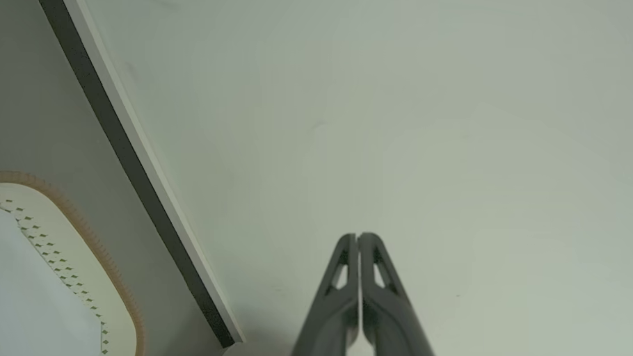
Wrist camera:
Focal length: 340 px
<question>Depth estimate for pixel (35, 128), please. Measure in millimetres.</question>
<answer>525 mm.</answer>
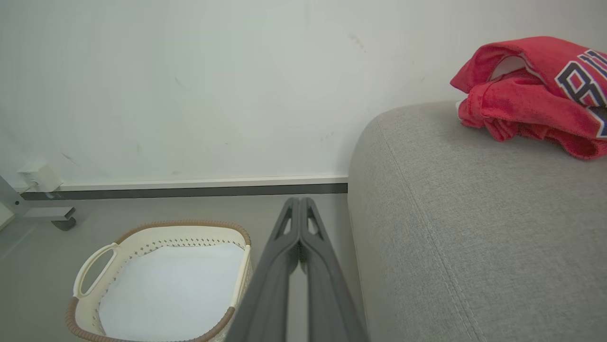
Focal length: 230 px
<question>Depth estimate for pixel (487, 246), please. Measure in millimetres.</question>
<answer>194 mm.</answer>
